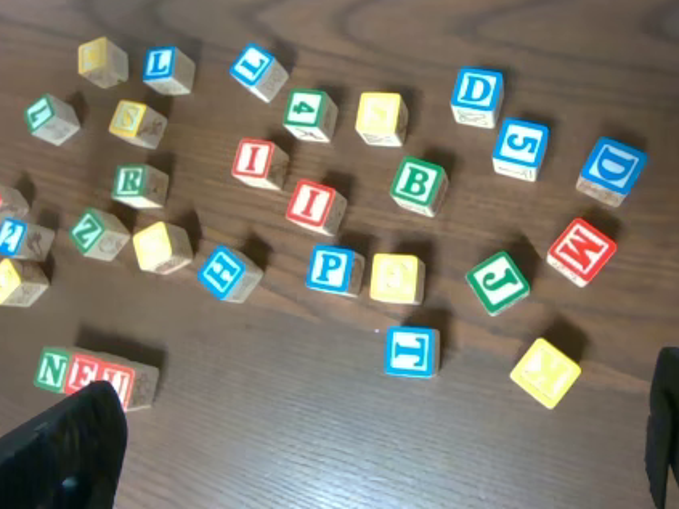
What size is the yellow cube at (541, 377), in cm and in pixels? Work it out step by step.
Real size ≈ 2.9 cm
Edge pixels: (530, 393), (560, 353)
Apparent size = √((560 - 530)² + (393 - 353)²) = 50 px
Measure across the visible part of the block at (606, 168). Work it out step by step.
Real size ≈ 3.1 cm
Edge pixels: (587, 159), (634, 183)
Apparent size = √((634 - 587)² + (183 - 159)²) = 53 px
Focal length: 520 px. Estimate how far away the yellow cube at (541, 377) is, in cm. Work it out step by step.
Depth = focal length × real size / apparent size = 520 × 2.9 / 50 = 30.2 cm
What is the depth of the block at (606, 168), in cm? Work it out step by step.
Depth = focal length × real size / apparent size = 520 × 3.1 / 53 = 30.4 cm
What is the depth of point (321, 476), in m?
0.357
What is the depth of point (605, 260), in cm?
31.1
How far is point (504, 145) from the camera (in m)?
0.345
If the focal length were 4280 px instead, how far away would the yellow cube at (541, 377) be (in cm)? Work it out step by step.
Depth = focal length × real size / apparent size = 4280 × 2.9 / 50 = 248.2 cm
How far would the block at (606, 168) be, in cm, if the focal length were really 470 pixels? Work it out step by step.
Depth = focal length × real size / apparent size = 470 × 3.1 / 53 = 27.5 cm
